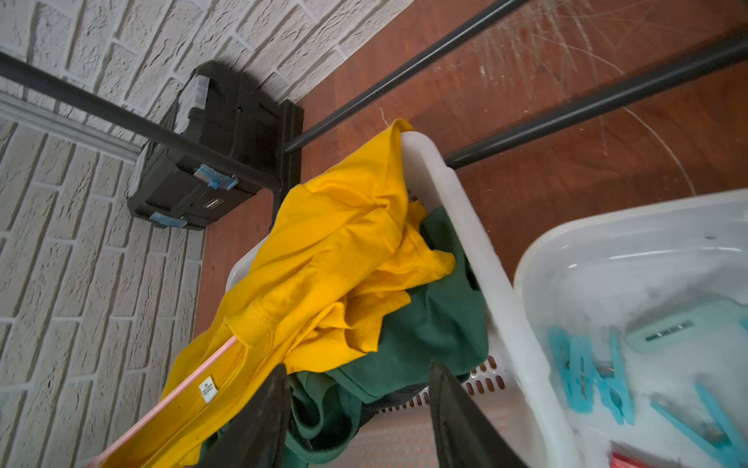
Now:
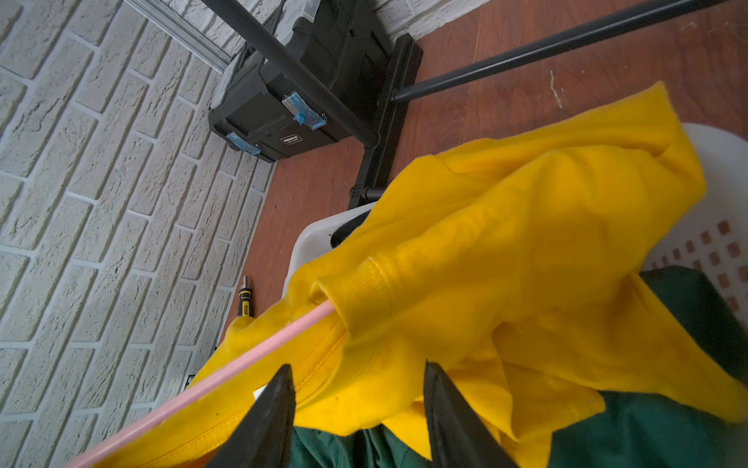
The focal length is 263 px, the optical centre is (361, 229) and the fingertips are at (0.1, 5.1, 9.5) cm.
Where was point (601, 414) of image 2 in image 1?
[410, 304]
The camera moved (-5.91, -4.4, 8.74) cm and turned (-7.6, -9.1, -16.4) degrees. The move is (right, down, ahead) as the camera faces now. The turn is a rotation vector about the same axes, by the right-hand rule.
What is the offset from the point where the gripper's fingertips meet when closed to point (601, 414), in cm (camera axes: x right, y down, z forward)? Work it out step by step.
In image 1: (410, 304)
Lens distortion: small
With the camera's turn undone = (410, 304) rotated by (7.6, 9.1, 16.4) degrees = (433, 286)
Shift in x = 433 − 601 = -168 px
Pixels from centre = 433 − 361 = 72 px
Depth = (focal length × move right − pixels from centre × move ahead) ÷ shift = (263 × (-5.91) − 72 × 8.74) ÷ (-168) = (-1554.33 − 629.28) ÷ (-168) = -2183.61 ÷ (-168) = 13.0 cm
Right of the camera ≈ 11.9 cm
Down from the camera ≈ 8.5 cm
Offset = (right, down, depth) − fingertips = (11.9, 8.5, 13.0) − (0.1, 5.1, 9.5) = (11.8, 3.4, 3.5) cm
Between the fingers? no
